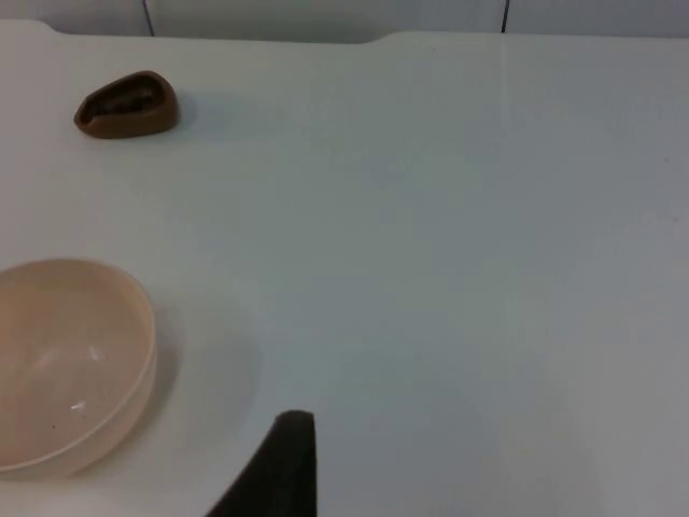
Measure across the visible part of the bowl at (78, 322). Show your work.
True span ~ 13.6 cm
Edge pixels: (78, 260), (78, 470)
Span in pixels = 470 - 260 = 210 px
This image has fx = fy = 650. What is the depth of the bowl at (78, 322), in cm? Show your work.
Depth = focal length * true span / span in pixels = 650 * 13.6 / 210 = 42.1 cm
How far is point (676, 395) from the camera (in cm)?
42.7
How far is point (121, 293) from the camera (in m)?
0.43
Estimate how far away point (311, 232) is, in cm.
53.7
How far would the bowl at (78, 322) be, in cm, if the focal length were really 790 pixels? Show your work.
Depth = focal length * true span / span in pixels = 790 * 13.6 / 210 = 51.2 cm
